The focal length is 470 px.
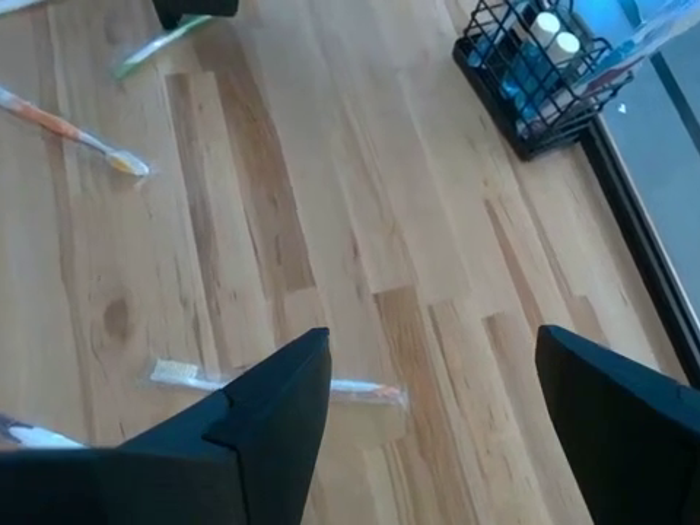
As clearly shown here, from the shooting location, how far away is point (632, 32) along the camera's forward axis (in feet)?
1.280

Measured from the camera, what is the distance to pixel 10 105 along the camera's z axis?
1.390ft

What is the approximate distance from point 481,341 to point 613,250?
0.595 feet

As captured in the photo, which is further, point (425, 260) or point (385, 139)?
point (385, 139)

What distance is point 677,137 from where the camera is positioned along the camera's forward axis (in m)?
1.671

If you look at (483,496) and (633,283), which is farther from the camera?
(633,283)

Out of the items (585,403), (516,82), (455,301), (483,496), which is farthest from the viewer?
(516,82)

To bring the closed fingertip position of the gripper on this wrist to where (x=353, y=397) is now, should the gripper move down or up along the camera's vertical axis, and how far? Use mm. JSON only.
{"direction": "down", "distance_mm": 89}

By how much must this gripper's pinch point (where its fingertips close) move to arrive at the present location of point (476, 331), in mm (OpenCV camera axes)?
(91, 43, 305)

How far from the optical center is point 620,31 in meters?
0.409

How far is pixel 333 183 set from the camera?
1.453 ft

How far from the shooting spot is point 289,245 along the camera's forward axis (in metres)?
0.416

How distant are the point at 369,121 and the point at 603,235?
26.6 centimetres

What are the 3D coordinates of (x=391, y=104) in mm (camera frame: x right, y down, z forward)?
(44, -162, 482)

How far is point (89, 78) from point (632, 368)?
0.498 m

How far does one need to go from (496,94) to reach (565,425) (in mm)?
462

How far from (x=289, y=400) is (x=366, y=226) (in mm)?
361

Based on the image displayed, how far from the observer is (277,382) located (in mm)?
78

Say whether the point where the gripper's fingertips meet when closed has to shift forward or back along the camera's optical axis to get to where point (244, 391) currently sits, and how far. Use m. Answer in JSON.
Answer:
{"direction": "back", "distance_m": 0.033}

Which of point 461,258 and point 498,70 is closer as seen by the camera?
point 461,258

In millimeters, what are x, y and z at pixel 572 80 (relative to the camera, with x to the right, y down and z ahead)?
(205, -168, 416)

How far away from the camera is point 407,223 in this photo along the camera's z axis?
1.439 feet

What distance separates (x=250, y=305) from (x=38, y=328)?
0.151 meters

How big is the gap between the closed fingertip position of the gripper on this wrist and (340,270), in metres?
0.309

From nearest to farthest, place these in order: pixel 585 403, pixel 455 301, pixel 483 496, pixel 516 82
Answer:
pixel 585 403 → pixel 483 496 → pixel 455 301 → pixel 516 82

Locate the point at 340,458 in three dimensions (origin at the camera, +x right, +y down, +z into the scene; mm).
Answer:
(-6, 151, 364)

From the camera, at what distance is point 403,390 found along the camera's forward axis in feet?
1.271
